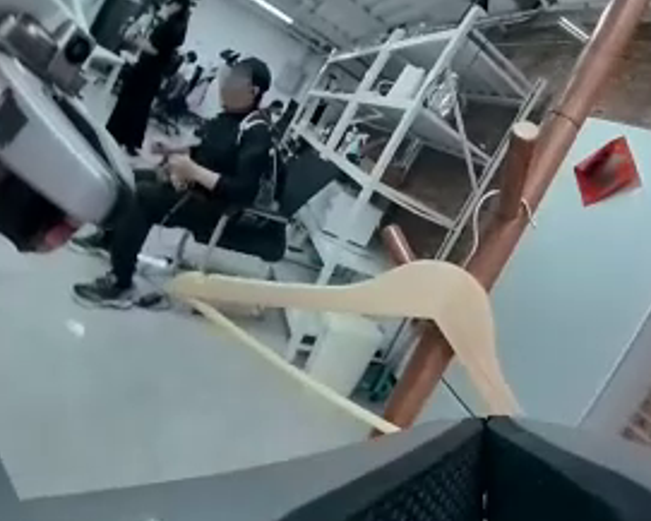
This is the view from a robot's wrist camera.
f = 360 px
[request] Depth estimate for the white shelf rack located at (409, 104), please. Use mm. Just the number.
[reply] 1621
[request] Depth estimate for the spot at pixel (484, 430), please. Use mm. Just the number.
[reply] 95
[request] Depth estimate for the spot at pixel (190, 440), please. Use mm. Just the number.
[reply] 1321
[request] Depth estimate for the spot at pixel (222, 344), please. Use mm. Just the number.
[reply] 1905
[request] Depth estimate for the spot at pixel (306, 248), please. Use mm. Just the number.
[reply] 2959
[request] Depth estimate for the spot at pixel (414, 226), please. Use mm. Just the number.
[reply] 2468
